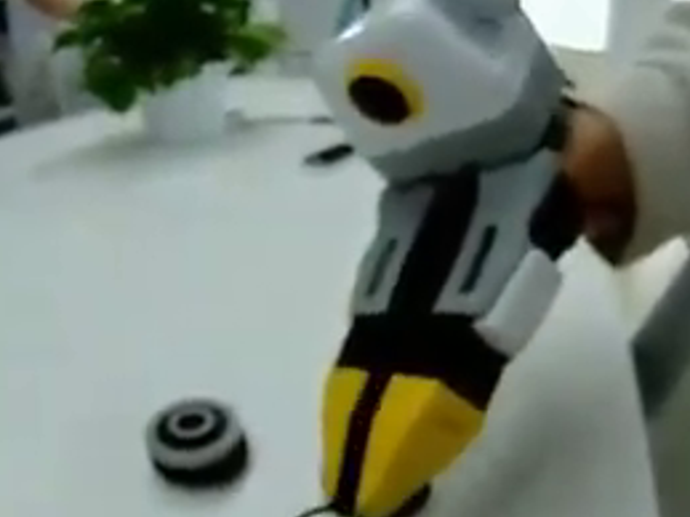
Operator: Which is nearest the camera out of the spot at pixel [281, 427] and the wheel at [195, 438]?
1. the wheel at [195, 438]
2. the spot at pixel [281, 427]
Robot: 1.
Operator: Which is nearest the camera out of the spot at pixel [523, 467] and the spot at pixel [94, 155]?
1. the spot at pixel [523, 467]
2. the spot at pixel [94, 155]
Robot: 1.
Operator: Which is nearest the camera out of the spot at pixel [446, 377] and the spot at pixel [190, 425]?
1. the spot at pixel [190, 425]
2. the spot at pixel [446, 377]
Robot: 2.
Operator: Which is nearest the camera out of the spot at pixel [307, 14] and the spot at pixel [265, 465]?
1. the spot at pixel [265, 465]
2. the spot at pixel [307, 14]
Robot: 1.
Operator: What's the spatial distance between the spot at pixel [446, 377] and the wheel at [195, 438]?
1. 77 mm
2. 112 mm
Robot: 2.
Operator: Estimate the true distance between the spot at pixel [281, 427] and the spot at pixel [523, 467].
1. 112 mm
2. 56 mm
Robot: 1.
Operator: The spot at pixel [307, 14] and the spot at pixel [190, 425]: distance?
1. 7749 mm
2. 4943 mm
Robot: 2.
